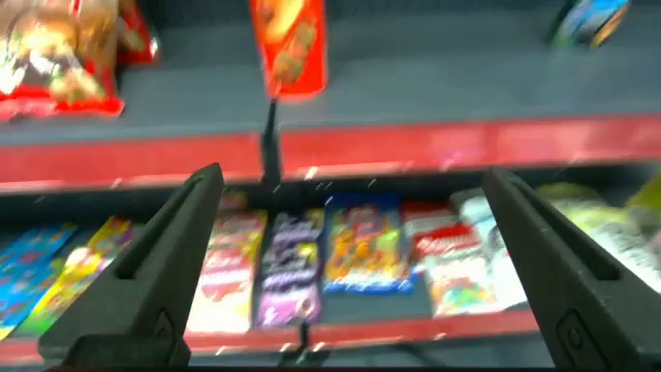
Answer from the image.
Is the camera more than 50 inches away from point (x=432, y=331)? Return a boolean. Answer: False
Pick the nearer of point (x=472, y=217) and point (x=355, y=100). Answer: When point (x=472, y=217) and point (x=355, y=100) are compared by distance to the camera, the closer is point (x=355, y=100).
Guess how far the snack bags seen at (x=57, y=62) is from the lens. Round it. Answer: In this image, the depth of the snack bags seen at (x=57, y=62) is roughly 13 inches.
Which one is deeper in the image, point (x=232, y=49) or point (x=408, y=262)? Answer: Ranking point (x=408, y=262) and point (x=232, y=49) by depth, the farther comes out as point (x=408, y=262).
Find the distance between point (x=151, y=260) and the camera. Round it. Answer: Looking through the camera, point (x=151, y=260) is about 3 inches away.
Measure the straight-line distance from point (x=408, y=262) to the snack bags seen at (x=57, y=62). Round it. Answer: Measured in 3D, the distance from point (x=408, y=262) to the snack bags seen at (x=57, y=62) is 23 inches.
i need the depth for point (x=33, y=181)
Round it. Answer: The photo places point (x=33, y=181) at a depth of 13 inches.
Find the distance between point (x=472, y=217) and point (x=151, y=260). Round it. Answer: Straight-line distance, point (x=472, y=217) to point (x=151, y=260): 27 inches.
